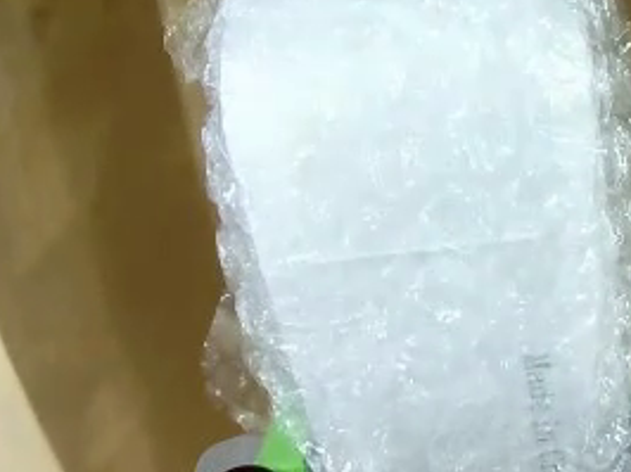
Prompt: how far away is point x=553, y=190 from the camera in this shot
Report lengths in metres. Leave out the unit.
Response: 0.101

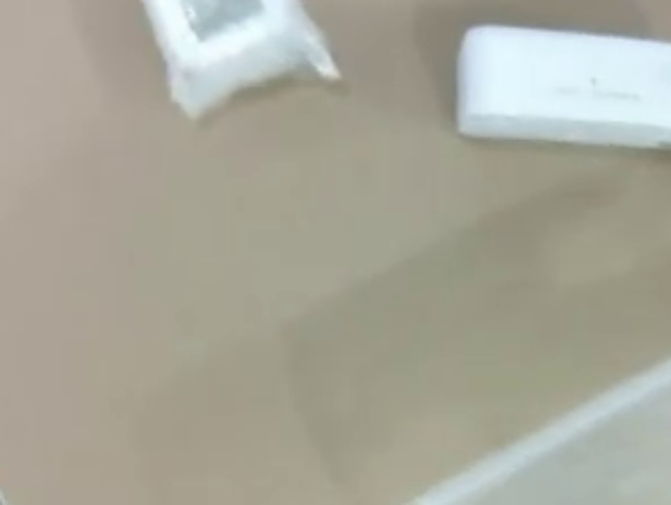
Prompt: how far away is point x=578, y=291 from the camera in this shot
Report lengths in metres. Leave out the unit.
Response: 0.477

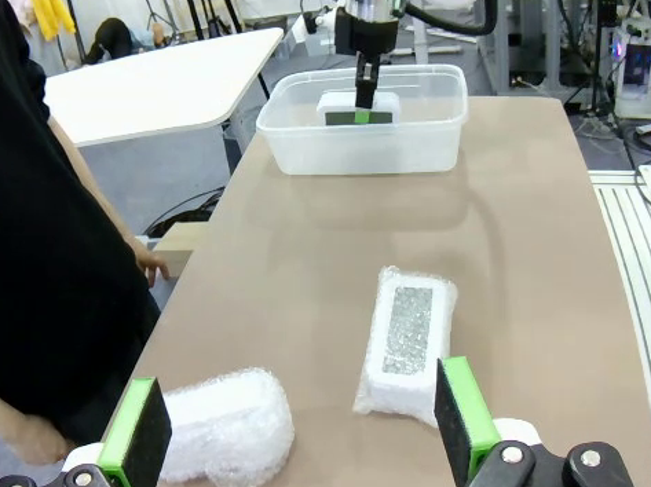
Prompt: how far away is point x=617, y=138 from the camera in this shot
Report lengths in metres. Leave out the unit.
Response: 2.157

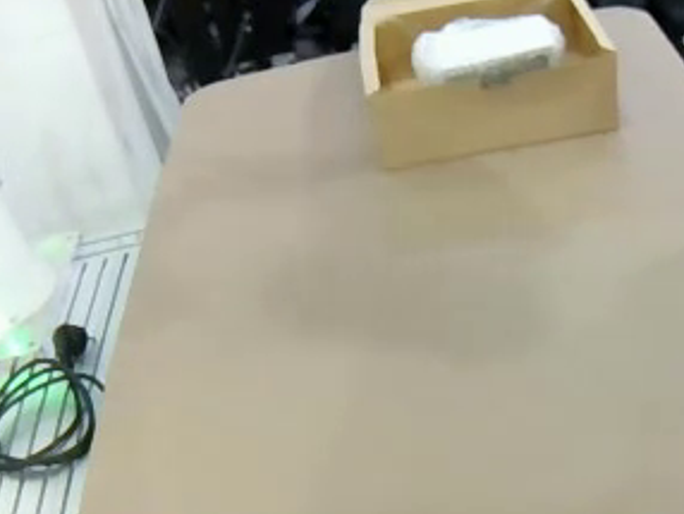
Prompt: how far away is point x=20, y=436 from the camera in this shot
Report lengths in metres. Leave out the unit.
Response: 0.897

